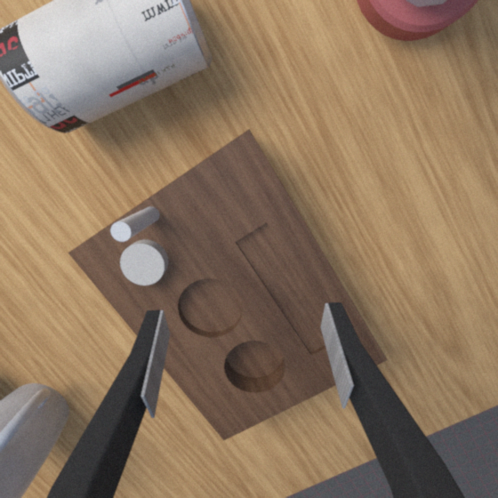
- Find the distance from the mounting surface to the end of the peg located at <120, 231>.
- 53 mm
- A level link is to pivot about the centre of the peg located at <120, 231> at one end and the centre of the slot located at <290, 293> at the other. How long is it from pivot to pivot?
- 116 mm
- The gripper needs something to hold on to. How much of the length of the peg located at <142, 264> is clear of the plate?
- 11 mm
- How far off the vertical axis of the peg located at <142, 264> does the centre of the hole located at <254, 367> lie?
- 121 mm
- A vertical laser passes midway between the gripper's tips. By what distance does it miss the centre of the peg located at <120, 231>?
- 75 mm
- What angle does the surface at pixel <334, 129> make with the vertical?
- 90°
